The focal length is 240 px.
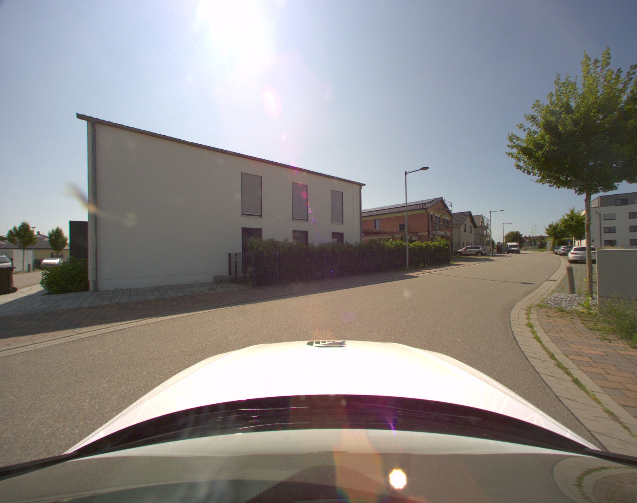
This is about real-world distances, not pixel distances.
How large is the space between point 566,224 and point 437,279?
2914cm

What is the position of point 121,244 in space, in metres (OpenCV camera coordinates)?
(-7.49, -0.20, 8.86)

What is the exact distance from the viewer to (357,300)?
23.1 ft

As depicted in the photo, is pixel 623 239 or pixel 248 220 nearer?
pixel 248 220

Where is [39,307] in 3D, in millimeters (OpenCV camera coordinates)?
(-7251, 1442, 6105)

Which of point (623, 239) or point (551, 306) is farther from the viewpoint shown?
point (623, 239)

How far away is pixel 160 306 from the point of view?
20.5 feet

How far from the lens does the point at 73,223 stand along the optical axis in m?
10.6

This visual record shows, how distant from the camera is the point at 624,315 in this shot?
13.5 ft

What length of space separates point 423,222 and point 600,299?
24930 millimetres

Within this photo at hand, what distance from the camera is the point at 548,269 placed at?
1559 centimetres

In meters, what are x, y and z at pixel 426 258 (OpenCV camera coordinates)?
(7.92, 0.68, 18.28)

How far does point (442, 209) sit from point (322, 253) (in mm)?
24996

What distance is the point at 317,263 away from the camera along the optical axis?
11.2 metres

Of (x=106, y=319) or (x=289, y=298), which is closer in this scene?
(x=106, y=319)

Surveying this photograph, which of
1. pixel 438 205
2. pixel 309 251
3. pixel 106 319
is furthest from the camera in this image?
pixel 438 205

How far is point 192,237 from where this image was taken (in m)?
10.3

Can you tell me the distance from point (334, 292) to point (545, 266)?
18730 millimetres

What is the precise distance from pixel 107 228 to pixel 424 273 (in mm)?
14721

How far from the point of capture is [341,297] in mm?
7443

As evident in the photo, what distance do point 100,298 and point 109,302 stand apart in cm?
102

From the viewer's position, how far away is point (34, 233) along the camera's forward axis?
26890mm

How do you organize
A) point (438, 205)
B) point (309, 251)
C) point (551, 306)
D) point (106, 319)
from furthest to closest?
point (438, 205) → point (309, 251) → point (551, 306) → point (106, 319)
